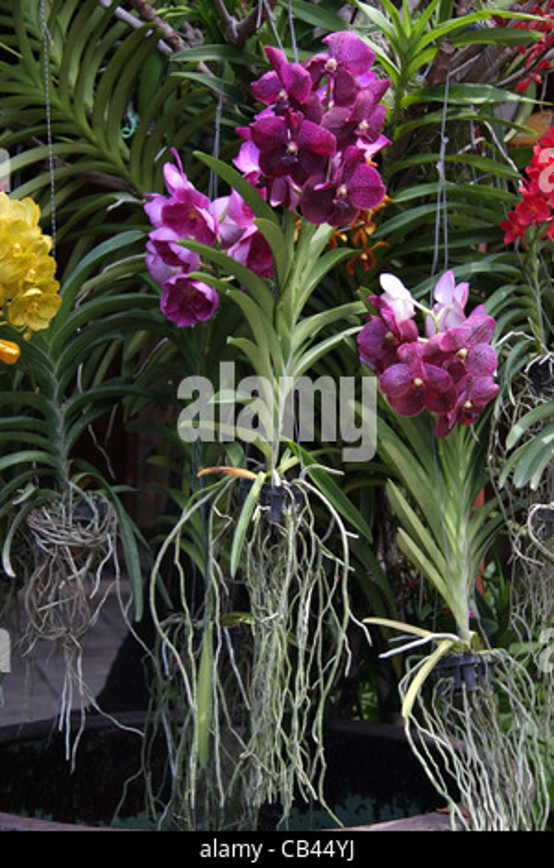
> Next: overall length of the potted orchid seen at (274, 348). (in meters)
1.01 m
